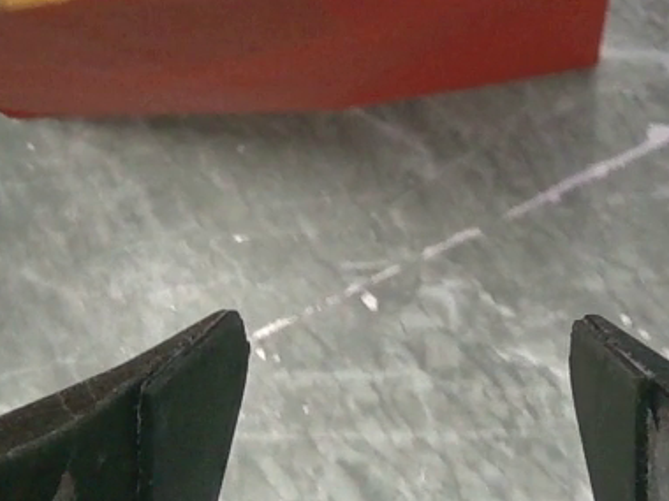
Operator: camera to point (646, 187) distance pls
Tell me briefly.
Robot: Estimated at 0.311 m.
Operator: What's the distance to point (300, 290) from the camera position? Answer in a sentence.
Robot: It's 0.349 m away.
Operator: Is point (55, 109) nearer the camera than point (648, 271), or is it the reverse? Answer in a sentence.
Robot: Point (648, 271) is closer to the camera.
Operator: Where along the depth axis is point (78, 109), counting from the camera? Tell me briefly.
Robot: Maybe 0.367 m.
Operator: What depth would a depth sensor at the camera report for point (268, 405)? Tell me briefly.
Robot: 0.345 m, roughly.
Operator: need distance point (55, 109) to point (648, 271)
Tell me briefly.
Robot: 0.304 m or so.
